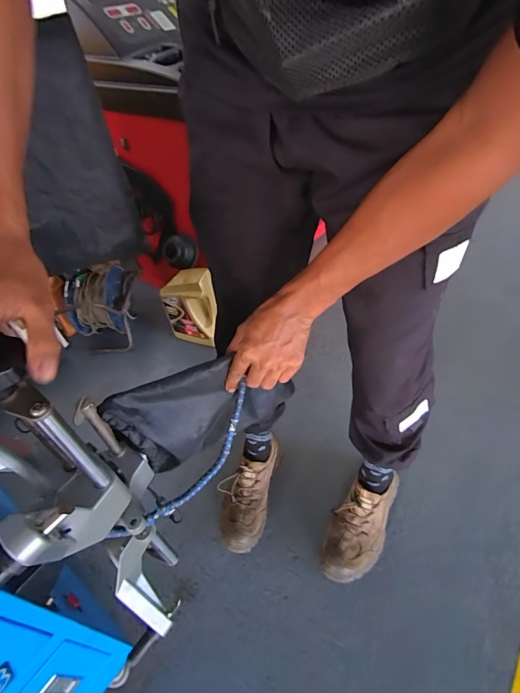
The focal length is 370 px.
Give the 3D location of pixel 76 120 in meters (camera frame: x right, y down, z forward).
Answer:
(-0.229, -0.282, 0.463)

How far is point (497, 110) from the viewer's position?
0.26m

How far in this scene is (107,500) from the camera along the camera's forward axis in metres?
0.41

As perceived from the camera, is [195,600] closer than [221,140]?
No

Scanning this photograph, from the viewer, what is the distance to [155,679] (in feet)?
2.29

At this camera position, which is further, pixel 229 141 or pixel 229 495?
pixel 229 495

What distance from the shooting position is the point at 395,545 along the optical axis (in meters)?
0.85

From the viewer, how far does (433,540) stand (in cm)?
86.1

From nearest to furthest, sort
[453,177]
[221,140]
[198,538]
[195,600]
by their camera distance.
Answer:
1. [453,177]
2. [221,140]
3. [195,600]
4. [198,538]

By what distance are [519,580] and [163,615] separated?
0.73 metres

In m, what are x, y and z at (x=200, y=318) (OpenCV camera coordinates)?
(-0.199, -0.091, 1.232)

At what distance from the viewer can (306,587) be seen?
0.79 m

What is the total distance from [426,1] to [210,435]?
1.814 ft

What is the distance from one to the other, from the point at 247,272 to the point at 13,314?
0.960ft

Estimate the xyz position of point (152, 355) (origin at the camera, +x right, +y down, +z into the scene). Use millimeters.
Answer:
(-387, 34, 1340)

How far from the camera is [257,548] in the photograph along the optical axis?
0.86m

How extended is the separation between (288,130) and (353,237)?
0.12 m

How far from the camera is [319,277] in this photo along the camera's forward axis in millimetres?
422

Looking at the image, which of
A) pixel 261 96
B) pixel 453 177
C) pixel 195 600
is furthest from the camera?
pixel 195 600

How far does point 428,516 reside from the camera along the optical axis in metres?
0.92

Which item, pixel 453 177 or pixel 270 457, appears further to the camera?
pixel 270 457

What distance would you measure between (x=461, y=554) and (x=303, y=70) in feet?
3.19

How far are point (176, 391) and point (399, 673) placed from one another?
0.71 m
